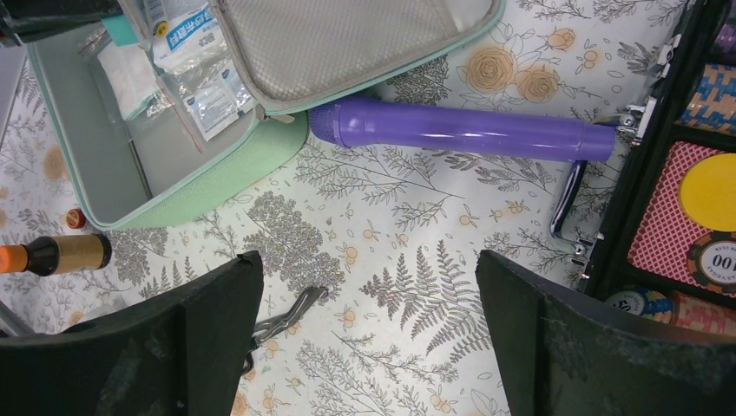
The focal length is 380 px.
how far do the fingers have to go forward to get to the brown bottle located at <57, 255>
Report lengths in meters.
0.143 meters
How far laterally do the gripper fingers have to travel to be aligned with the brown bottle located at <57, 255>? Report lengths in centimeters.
left by 34.4 centimeters
